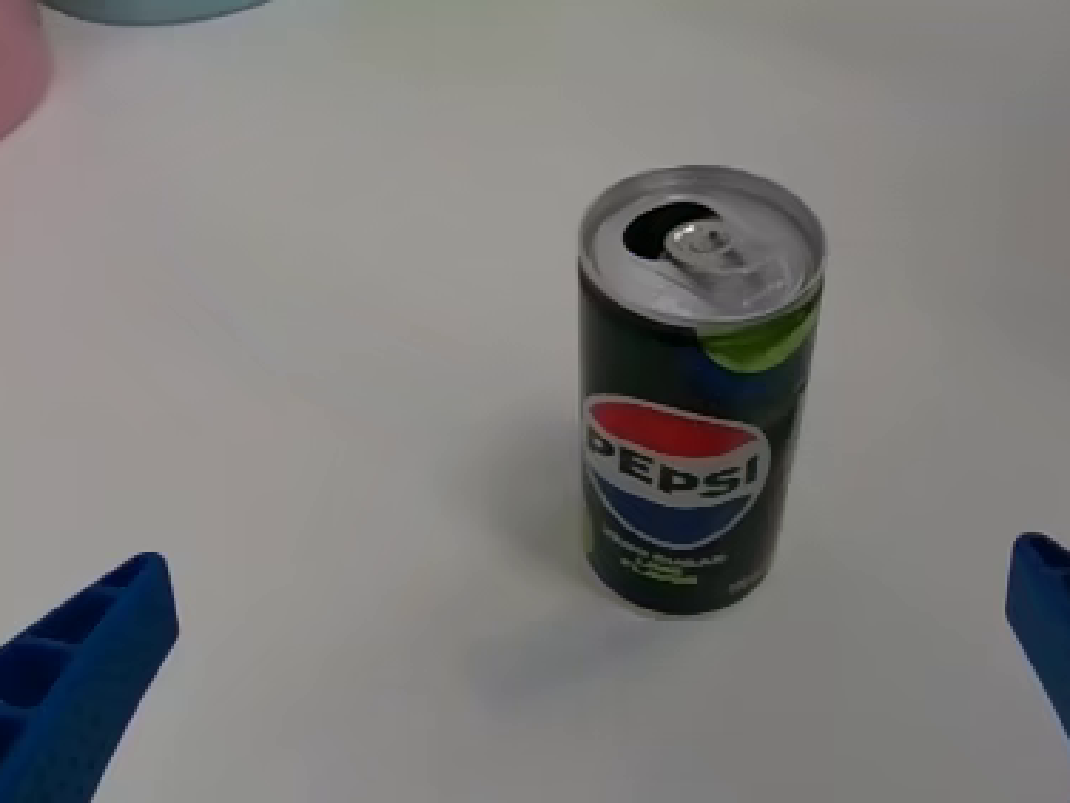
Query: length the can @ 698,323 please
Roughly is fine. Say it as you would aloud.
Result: Eleven centimetres.
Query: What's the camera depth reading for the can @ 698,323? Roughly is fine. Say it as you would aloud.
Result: Twenty-two centimetres.
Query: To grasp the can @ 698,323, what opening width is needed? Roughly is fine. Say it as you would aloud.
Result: Five centimetres.
